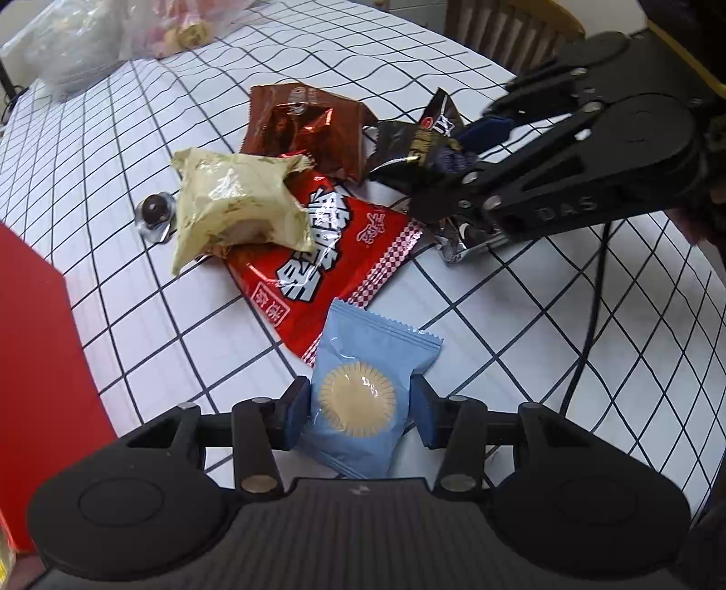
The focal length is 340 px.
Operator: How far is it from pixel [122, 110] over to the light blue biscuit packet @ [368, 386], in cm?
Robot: Approximately 42.4 centimeters.
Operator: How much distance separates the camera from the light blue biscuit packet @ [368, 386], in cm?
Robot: Maybe 14.3 centimeters.
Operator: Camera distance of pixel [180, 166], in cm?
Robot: Pixel [180, 166] sits about 15.4 centimeters away.
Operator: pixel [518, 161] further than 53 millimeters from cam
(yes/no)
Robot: Yes
